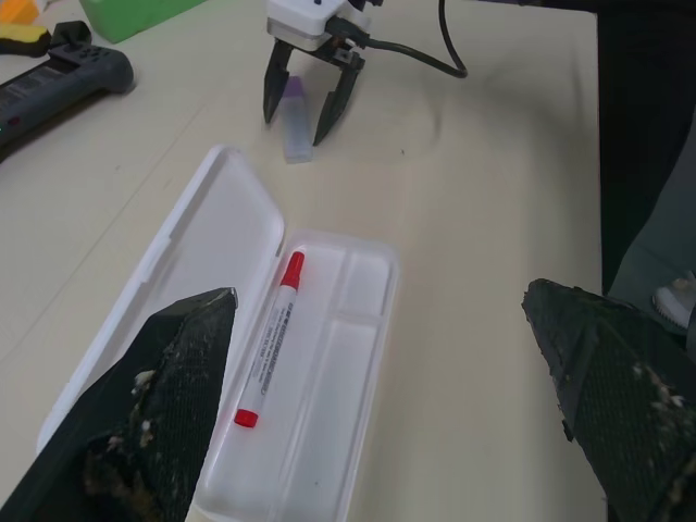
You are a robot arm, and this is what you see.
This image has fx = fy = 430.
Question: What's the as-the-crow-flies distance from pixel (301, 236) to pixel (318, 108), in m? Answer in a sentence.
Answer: The distance of pixel (301, 236) from pixel (318, 108) is about 0.164 m.

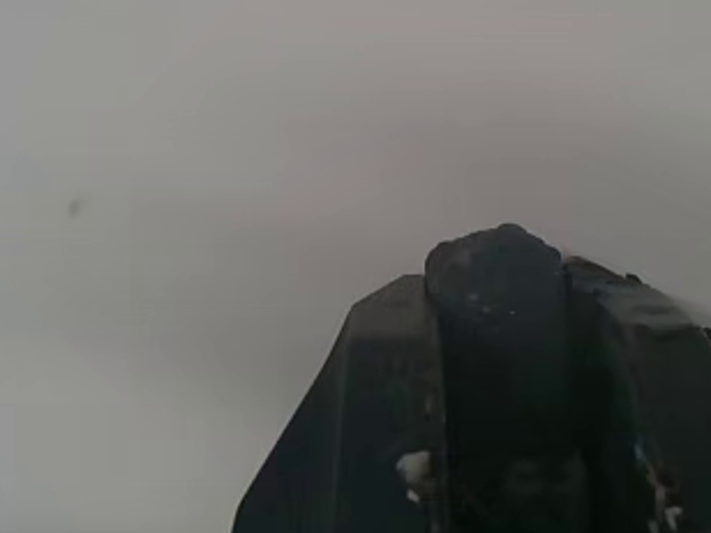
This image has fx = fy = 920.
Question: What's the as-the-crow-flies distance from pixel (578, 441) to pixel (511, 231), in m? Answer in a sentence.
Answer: The distance of pixel (578, 441) from pixel (511, 231) is about 0.026 m.

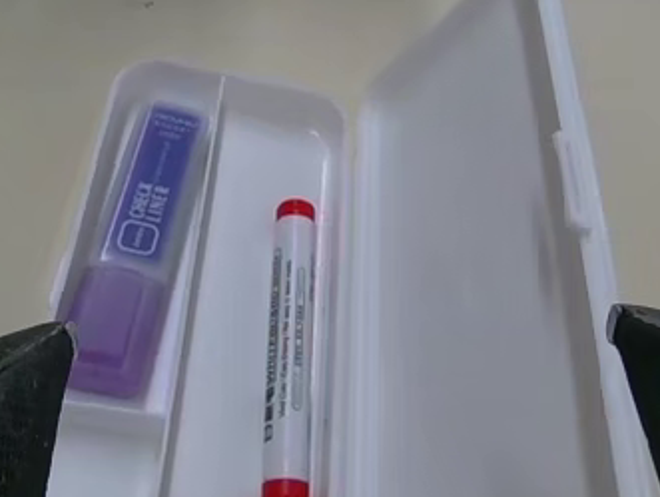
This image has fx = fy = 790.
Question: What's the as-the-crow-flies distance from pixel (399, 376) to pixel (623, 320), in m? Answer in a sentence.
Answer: The distance of pixel (399, 376) from pixel (623, 320) is about 0.120 m.

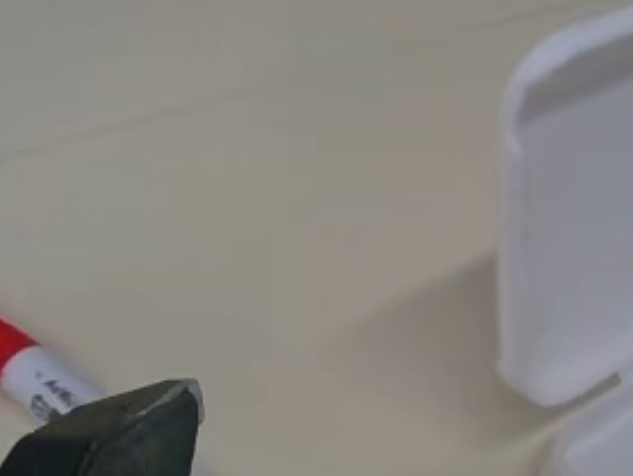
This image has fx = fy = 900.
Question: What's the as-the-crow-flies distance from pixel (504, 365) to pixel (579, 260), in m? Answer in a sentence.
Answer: The distance of pixel (504, 365) from pixel (579, 260) is about 0.029 m.

